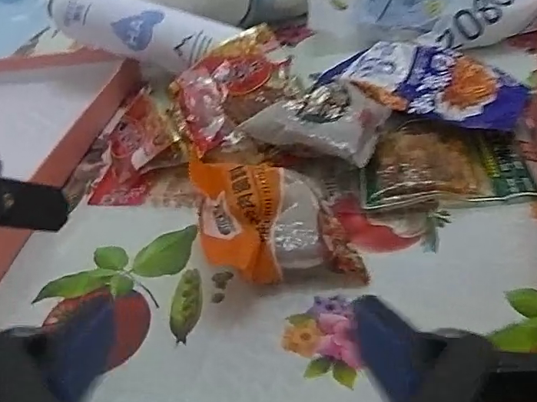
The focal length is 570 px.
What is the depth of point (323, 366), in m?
0.268
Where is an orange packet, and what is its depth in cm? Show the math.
Location: (266, 223)
Opposite edges: (278, 167), (278, 281)
Span in the image = 281 - 167 = 114 px
Physical span: about 6.8 cm
Depth = focal length * physical span / span in the image = 570 * 6.8 / 114 = 34.0 cm
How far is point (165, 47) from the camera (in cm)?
49.9
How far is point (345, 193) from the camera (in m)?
0.378
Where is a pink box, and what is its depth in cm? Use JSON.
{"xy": [35, 112], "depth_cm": 55.2}
